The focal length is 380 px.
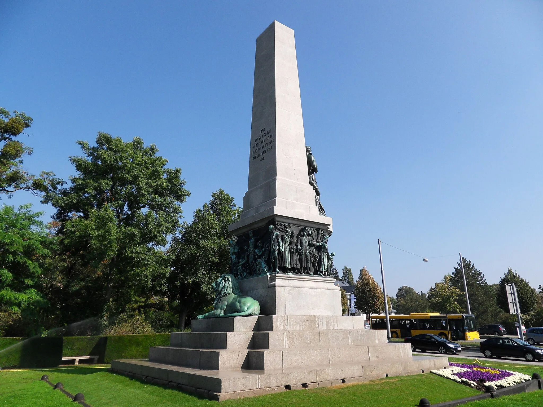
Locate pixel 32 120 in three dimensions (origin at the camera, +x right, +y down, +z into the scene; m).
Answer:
(-19.08, -6.60, 30.09)

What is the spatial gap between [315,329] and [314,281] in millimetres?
1863

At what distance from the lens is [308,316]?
448 inches

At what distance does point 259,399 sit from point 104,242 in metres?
21.1

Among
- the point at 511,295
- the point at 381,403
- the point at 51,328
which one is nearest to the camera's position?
the point at 381,403

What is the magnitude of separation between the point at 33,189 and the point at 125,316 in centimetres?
1215

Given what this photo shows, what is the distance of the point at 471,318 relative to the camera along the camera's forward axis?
38.6 metres

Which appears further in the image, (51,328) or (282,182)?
(51,328)

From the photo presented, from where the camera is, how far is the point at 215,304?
12.4 metres

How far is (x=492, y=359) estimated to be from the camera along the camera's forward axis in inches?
909

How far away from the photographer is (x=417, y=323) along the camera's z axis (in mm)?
38875

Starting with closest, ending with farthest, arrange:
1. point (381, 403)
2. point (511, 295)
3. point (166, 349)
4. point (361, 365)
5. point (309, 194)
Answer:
point (381, 403) < point (361, 365) < point (166, 349) < point (309, 194) < point (511, 295)

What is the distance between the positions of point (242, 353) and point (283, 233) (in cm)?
444

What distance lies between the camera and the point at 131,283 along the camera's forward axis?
2759 cm

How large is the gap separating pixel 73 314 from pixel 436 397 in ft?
91.3

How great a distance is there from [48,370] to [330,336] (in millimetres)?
15175

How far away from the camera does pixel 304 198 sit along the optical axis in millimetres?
14250

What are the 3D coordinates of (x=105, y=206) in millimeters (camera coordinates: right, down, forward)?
(-11894, 237, 26969)

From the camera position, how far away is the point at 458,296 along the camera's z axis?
75250 millimetres

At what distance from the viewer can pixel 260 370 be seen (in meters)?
8.90

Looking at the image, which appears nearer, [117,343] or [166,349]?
[166,349]

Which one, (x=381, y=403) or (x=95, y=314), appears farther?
(x=95, y=314)

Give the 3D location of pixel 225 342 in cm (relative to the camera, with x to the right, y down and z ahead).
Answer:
(-122, 367, 993)
